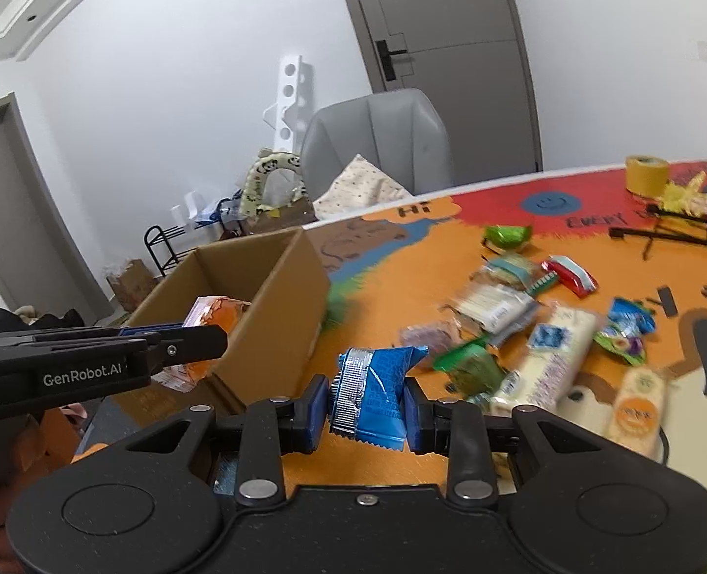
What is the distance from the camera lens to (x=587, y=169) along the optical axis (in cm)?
56.3

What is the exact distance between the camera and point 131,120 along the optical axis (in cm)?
185.7

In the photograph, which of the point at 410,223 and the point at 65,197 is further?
the point at 65,197

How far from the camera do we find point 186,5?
1478mm

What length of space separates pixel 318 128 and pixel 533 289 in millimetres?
975

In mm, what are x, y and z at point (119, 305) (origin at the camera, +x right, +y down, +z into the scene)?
(-1932, 142, 2587)

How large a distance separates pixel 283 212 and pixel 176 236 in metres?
0.963

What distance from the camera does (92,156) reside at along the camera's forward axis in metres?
1.975

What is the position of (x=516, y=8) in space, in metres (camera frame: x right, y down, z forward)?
(0.848, -1.506, 1.394)

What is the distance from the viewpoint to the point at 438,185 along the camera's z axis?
1038 mm

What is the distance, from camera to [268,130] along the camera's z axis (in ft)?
6.278

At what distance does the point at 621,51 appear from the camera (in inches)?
29.85

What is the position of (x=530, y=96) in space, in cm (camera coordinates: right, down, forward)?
(97.7, -107.5, 168.4)

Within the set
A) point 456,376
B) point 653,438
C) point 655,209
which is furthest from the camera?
point 655,209

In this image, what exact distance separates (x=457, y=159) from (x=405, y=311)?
1.827 m

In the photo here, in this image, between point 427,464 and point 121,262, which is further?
point 121,262

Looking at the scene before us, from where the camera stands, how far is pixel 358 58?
1.682 metres

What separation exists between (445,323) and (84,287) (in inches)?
119.29

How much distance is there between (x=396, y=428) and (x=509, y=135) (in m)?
2.139

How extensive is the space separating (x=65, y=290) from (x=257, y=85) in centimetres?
208.6

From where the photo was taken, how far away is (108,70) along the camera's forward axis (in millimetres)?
1655

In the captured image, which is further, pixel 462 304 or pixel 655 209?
pixel 655 209

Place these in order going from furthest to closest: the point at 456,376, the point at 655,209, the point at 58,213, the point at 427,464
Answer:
1. the point at 58,213
2. the point at 655,209
3. the point at 456,376
4. the point at 427,464
